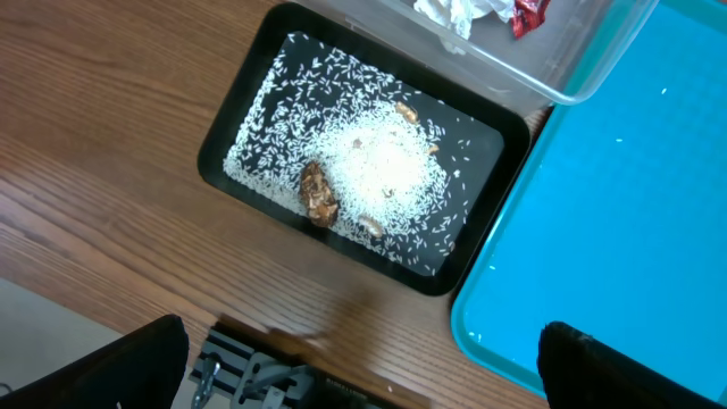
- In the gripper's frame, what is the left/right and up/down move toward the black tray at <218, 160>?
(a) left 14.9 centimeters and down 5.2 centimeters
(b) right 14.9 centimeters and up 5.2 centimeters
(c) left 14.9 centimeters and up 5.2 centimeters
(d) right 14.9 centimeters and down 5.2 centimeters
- (a)
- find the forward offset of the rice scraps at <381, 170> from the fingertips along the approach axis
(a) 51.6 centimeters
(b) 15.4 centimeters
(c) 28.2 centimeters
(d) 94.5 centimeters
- (c)
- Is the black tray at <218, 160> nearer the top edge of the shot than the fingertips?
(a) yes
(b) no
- (a)
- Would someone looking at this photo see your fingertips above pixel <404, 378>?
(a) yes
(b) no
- (a)
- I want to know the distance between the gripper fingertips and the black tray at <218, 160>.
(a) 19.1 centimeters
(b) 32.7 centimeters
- (b)
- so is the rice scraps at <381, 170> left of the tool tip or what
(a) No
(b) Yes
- (a)
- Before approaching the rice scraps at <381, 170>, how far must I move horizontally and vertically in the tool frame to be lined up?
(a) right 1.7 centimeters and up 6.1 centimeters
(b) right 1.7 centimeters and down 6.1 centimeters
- (b)
